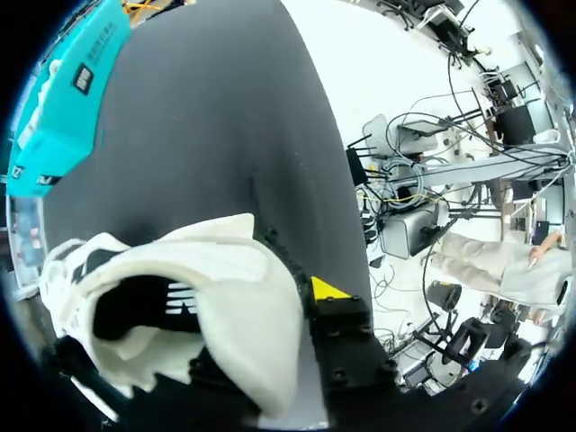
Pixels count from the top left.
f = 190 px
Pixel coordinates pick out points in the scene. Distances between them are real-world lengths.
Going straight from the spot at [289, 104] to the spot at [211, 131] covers 0.12 m.
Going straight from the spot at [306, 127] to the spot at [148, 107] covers 0.25 m.
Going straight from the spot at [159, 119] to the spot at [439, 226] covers 1.11 m.
